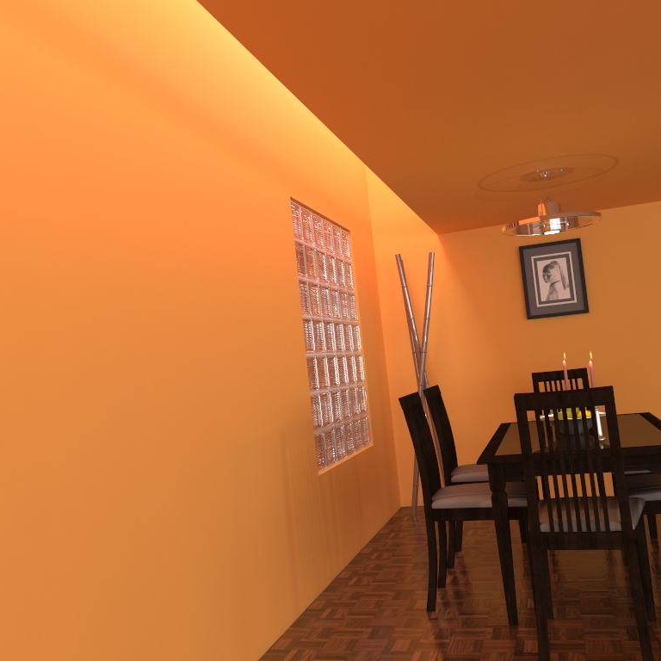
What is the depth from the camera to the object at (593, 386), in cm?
280.0
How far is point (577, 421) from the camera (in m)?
3.031
